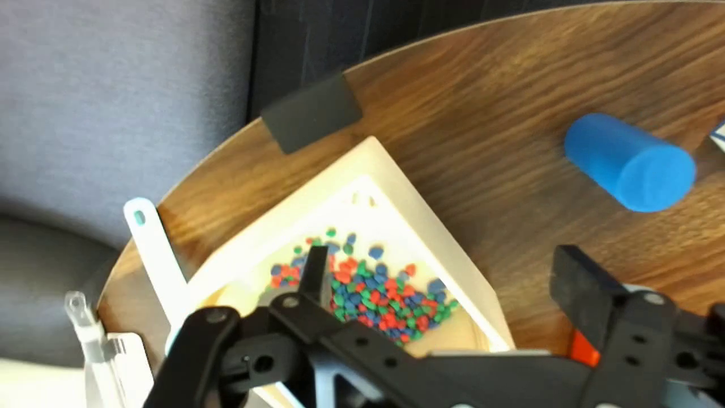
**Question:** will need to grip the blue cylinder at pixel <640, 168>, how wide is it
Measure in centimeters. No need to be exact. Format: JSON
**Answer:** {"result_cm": 3}

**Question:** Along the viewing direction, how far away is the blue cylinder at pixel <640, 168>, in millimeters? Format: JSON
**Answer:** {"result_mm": 167}

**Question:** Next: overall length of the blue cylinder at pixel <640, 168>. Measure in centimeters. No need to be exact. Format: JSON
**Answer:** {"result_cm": 6}

